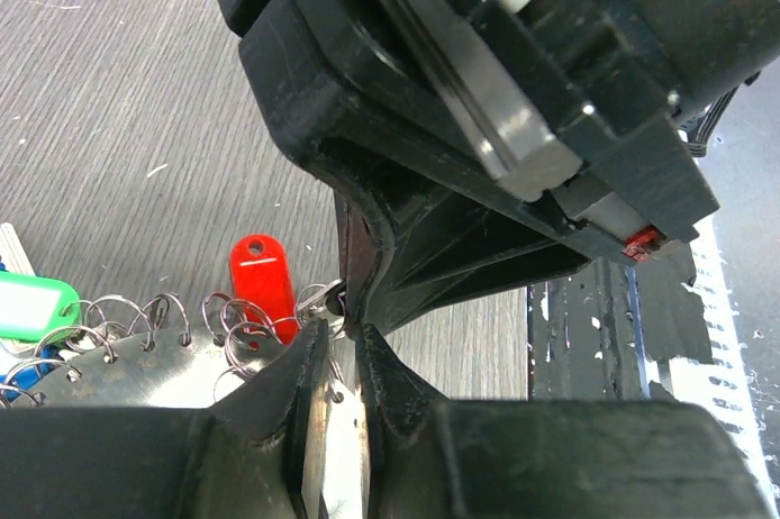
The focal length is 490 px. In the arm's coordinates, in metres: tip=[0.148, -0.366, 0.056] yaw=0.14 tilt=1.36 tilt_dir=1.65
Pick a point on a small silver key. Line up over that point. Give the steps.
Small silver key: pixel (6, 242)
Where the gripper would land: (340, 330)
Gap right in the image ≈ -0.112 m
Gap up in the image ≈ 0.034 m
Image right, in the arm's axes = (cos(yaw), sin(yaw)) = (cos(0.14), sin(0.14)) = (0.990, 0.140)
Image up, in the arm's axes = (-sin(yaw), cos(yaw)) = (-0.140, 0.990)
Move = gap right * image right + gap up * image up = -0.112 * (0.990, 0.140) + 0.034 * (-0.140, 0.990) = (-0.116, 0.018) m
Target = tip + move = (0.148, -0.366) + (-0.116, 0.018) = (0.032, -0.348) m
Length of the move = sqrt((-0.116)^2 + 0.018^2) = 0.117 m
Lined up before moving (within 0.02 m)? 0.117 >= 0.02, so no
